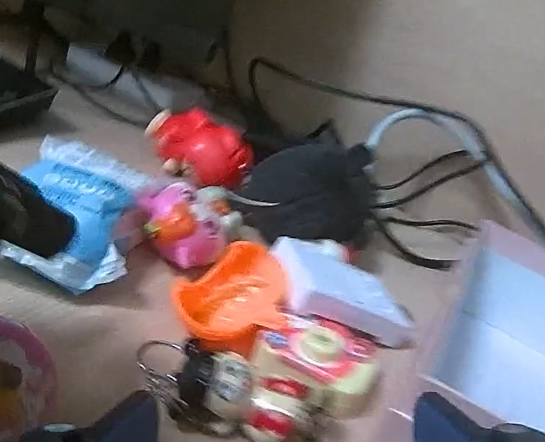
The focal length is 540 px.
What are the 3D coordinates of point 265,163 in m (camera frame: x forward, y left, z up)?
(0.336, 0.004, 0.035)

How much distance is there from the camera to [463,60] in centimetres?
40.6

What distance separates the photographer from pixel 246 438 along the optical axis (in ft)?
0.668

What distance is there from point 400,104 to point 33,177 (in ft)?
0.902

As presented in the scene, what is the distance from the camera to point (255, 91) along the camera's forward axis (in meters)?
0.512

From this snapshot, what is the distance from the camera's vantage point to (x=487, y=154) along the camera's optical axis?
0.391 m

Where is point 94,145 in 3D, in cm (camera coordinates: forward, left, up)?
(40.8, 13.7, 6.0)

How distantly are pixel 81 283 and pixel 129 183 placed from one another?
63 mm

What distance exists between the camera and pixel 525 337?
1.076ft

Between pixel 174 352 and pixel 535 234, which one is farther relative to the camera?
pixel 535 234

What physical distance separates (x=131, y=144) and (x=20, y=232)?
0.324 meters

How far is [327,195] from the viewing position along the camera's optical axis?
324mm

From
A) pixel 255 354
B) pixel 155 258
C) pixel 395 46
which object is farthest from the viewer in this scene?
pixel 395 46

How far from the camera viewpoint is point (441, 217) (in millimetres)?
443

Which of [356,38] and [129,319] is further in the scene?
[356,38]

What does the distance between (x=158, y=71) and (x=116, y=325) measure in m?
0.351

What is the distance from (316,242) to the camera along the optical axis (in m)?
0.316

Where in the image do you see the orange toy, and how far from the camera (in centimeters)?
(230, 294), 25.2 centimeters
